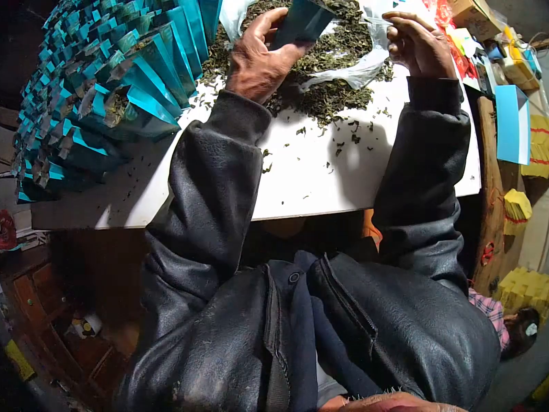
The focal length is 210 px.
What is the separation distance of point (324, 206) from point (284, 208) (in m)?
0.058

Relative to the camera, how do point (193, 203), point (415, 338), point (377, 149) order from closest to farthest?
point (415, 338) → point (193, 203) → point (377, 149)

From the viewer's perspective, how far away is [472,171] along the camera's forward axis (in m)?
0.300

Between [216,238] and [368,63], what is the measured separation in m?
0.337

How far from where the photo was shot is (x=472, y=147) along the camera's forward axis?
0.974 feet

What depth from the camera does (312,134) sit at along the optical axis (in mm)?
291

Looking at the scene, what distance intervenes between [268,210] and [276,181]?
0.043 m

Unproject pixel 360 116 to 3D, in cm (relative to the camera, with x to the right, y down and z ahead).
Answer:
(13.2, -14.0, 28.8)

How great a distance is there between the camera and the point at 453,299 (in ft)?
0.490

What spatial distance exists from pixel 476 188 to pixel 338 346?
1.468 feet

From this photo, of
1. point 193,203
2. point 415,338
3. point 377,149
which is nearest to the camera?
point 415,338

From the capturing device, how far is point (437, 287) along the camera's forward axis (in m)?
0.174

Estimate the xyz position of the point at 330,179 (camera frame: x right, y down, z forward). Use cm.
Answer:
(8.2, -3.8, 29.7)

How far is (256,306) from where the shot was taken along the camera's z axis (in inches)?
8.11

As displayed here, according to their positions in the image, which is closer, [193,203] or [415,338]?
[415,338]

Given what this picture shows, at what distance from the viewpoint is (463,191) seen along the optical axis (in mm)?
304

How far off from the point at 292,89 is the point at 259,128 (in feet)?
0.362

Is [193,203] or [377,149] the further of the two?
[377,149]

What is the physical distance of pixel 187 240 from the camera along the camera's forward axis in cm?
21.7

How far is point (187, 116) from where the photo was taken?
285mm

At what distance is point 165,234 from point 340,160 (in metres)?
0.257

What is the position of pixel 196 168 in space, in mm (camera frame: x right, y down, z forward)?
(-82, -39, 208)
